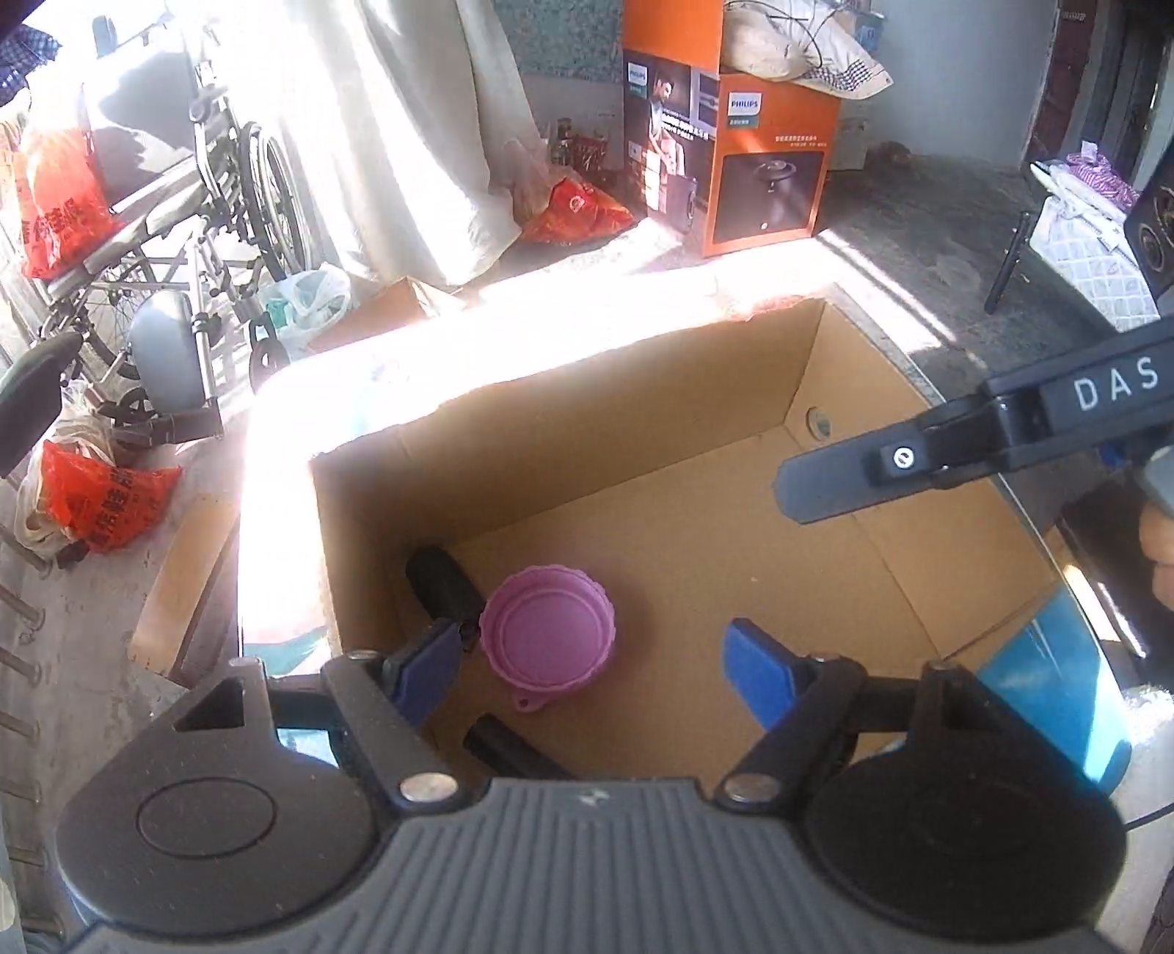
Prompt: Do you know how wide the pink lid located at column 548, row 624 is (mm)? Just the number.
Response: 75

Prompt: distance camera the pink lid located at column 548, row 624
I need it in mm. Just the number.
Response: 307

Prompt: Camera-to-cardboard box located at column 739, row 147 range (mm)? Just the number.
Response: 1120

